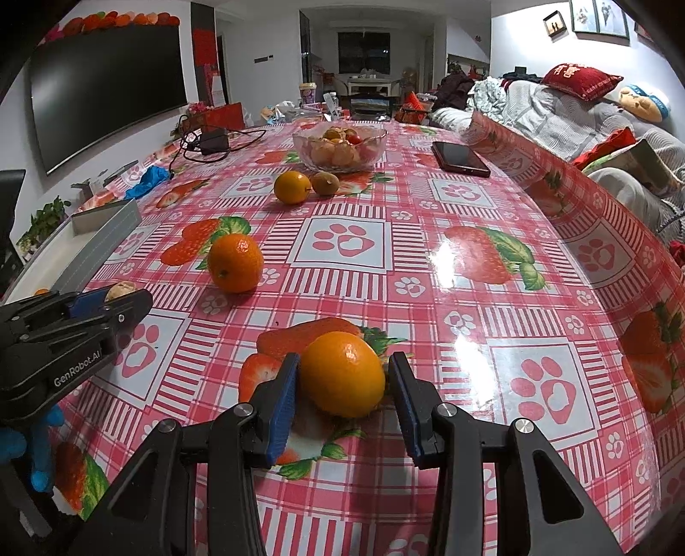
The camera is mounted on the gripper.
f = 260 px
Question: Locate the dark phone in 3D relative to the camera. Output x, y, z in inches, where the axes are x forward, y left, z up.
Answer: (13.8, -6.6, 8.3)

